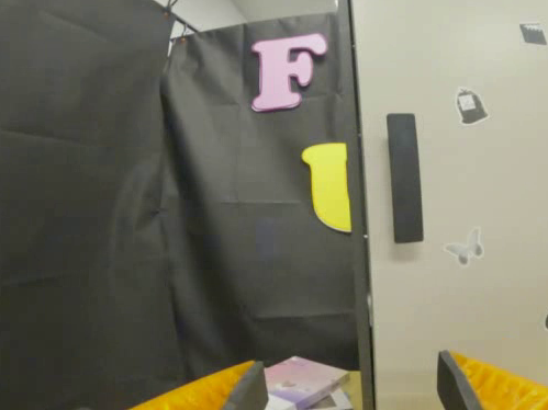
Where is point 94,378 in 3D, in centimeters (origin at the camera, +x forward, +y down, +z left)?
(80.3, 56.8, 54.3)

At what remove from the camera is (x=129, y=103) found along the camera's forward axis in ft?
3.821

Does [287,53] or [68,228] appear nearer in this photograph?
[68,228]

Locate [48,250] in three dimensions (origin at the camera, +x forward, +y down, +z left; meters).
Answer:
(0.807, 0.150, 0.619)

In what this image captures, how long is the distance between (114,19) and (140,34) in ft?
0.513

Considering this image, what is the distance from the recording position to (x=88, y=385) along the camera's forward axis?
2.540ft

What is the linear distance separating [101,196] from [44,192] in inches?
8.49

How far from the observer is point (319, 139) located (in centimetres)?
122.9

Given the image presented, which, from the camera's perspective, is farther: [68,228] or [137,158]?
[137,158]

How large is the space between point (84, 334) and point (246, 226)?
68.2cm

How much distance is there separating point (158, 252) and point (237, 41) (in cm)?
104.0

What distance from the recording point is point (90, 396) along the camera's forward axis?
0.761 metres

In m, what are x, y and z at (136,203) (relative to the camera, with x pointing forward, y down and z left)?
(1.155, 0.001, 0.479)

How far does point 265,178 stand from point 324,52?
649mm

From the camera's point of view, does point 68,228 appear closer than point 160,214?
Yes

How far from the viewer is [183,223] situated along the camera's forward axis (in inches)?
49.49

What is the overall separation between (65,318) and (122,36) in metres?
1.113

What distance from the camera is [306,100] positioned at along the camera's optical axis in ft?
4.162

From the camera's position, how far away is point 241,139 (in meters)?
1.280

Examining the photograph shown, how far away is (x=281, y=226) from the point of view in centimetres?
118.6

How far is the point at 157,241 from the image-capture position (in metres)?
1.203
